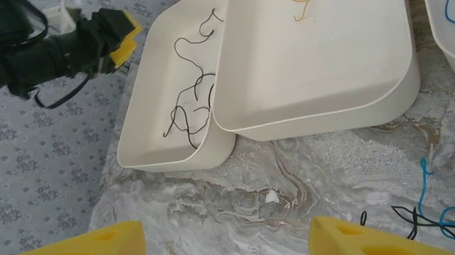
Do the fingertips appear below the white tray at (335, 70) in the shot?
Yes.
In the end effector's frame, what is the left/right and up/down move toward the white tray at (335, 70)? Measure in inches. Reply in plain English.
Go 6.0 inches to the right and 1.4 inches down.
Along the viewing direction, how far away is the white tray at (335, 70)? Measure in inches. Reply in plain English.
Roughly 15.6 inches from the viewpoint.
